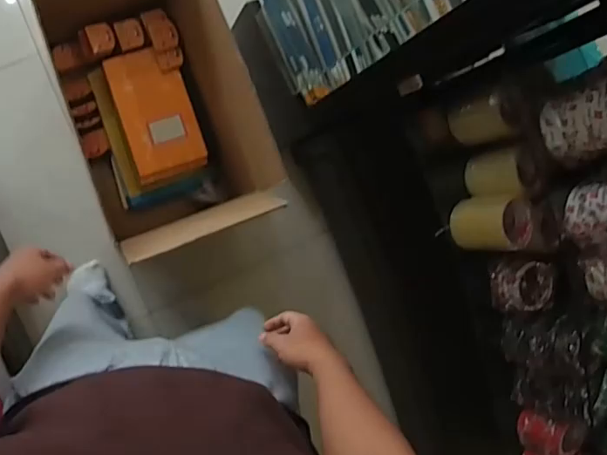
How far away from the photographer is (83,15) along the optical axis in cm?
106.6

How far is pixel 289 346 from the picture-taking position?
71.2 cm

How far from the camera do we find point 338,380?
60.7 cm

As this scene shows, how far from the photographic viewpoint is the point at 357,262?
1.434 metres

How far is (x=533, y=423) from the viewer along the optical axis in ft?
3.425

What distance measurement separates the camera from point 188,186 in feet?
4.423

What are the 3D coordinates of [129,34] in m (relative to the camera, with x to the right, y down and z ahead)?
(-0.412, -0.478, 1.208)

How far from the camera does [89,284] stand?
47.47 inches

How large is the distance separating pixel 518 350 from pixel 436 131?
0.459 m

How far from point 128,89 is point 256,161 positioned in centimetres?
40.0

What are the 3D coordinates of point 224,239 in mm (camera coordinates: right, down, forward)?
(-205, 32, 1389)

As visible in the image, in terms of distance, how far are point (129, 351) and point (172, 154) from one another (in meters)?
0.769

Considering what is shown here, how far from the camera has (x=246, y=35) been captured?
4.160 ft

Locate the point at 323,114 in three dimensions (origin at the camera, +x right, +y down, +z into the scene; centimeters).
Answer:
(5.3, -25.8, 122.5)

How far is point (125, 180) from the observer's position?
4.343ft
